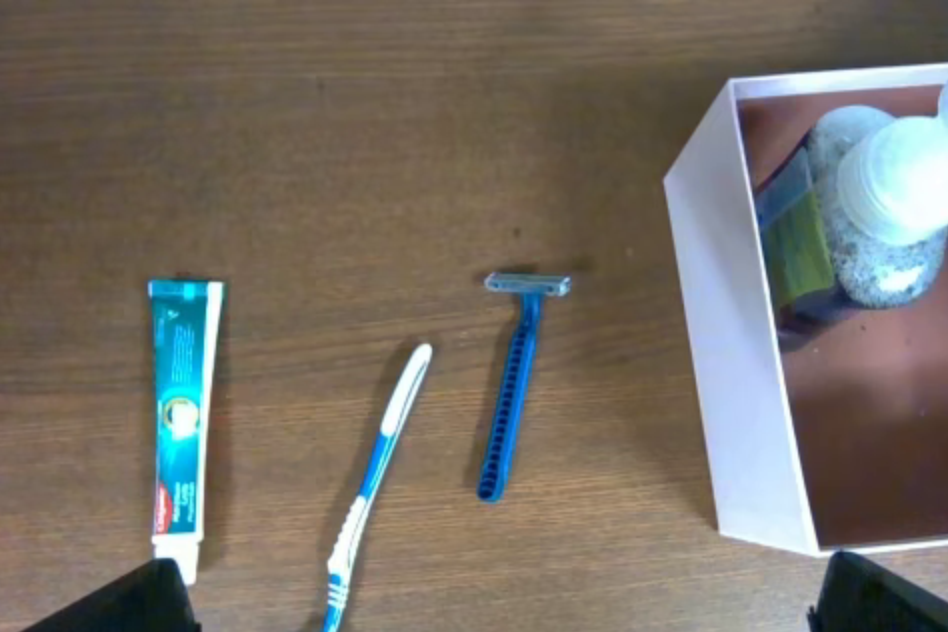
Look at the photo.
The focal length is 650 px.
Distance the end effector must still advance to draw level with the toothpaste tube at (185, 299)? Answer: 22.8 centimetres or so.
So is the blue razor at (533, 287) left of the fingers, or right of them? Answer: Should be right.
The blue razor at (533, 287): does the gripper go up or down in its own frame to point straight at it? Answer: To aim directly at the blue razor at (533, 287), the end effector must shift, in its own frame, down.
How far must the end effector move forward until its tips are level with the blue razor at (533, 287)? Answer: Close to 24.2 centimetres.
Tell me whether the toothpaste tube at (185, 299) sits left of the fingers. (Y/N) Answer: Y
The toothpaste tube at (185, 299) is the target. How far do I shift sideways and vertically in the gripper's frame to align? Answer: It's 16.0 centimetres to the left and 4.0 centimetres down in the gripper's frame.
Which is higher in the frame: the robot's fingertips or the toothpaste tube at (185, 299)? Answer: In the frame, the toothpaste tube at (185, 299) appears higher than the robot's fingertips.
